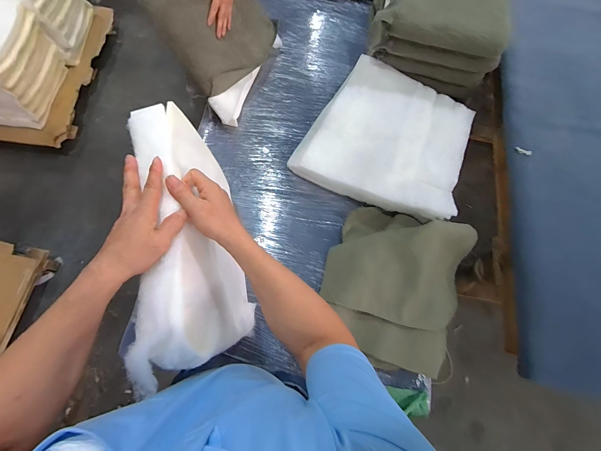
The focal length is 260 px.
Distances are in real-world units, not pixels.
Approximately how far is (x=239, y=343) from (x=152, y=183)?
21.51 inches

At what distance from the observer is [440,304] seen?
772mm

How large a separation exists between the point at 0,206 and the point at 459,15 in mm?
2363

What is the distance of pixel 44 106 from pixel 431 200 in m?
2.10

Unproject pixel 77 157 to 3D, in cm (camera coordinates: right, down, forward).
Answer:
(-134.7, -41.1, 156.1)

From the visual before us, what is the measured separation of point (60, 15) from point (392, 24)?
6.262 ft

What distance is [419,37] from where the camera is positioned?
852 millimetres

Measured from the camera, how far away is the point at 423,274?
760 millimetres

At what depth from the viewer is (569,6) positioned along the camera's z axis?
1.14 m

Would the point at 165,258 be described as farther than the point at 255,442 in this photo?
Yes

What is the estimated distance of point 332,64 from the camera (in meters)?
1.07

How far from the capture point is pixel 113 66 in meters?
1.78

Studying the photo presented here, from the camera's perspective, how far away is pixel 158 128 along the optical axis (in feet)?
1.42

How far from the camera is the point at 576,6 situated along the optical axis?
112.9 centimetres

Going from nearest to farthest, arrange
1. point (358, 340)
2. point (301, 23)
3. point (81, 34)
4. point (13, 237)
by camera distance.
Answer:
point (358, 340) → point (301, 23) → point (13, 237) → point (81, 34)

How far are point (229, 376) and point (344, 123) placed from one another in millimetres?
810

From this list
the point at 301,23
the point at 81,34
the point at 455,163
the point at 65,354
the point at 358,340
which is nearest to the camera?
the point at 65,354

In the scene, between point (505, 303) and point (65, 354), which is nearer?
point (65, 354)

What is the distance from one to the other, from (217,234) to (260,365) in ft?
1.67

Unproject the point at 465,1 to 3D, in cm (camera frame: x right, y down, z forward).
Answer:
(53.0, -72.0, 83.2)

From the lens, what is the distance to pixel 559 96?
1.03 m

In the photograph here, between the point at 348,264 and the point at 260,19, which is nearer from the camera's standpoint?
the point at 348,264

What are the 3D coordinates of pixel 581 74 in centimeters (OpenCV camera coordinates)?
(112.3, -60.3, 103.3)
